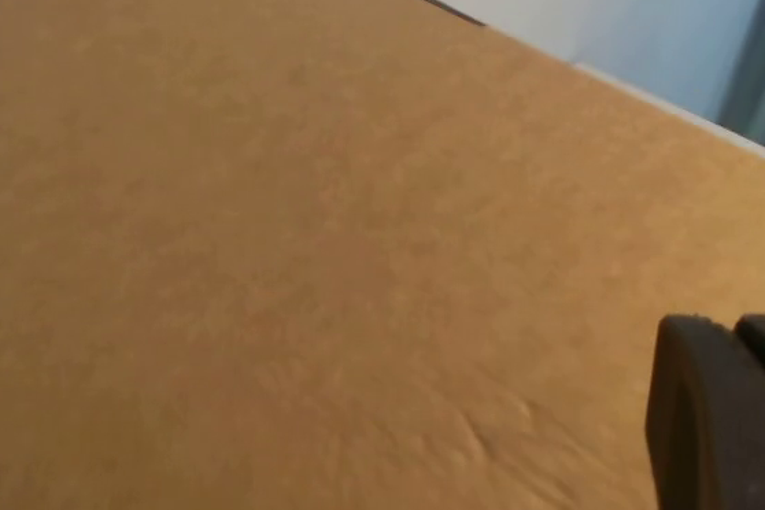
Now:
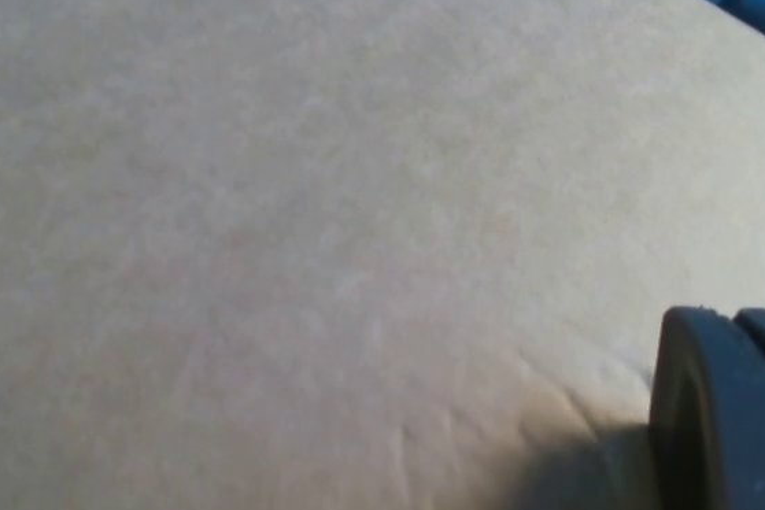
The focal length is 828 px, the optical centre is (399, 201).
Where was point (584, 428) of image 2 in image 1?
[539, 480]
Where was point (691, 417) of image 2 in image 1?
on the gripper
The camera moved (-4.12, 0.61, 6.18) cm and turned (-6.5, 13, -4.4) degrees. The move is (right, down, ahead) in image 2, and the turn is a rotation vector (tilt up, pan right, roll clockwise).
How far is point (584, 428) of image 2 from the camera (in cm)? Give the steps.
In image 1: (539, 480)
Lens distortion: small
Without the rotation = (539, 480) rotated by (6.5, -13, 4.4) degrees = (331, 379)
Disparity in x = 331 - 584 = -253 px
Pixels from centre = 331 - 399 = -68 px
Depth = (focal length * move right - pixels from centre * move ahead) / disparity = (828 * (-4.12) - (-68) * 6.18) / (-253) = (-3411.36 - (-420.24)) / (-253) = -2991.12 / (-253) = 11.8 cm
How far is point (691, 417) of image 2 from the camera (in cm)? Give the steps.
In image 1: it moves with the camera, so can't triangulate
Depth by eye ≈ 9.9 cm
